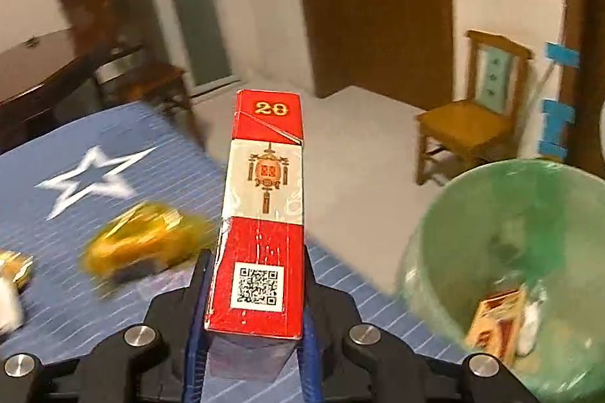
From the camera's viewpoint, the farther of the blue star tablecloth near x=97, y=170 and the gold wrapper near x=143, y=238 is the blue star tablecloth.
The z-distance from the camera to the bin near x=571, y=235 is 12.1 inches.
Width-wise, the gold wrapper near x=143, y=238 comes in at 2.3 inches.
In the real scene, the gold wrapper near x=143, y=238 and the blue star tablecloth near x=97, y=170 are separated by 8.1 inches, point to point.
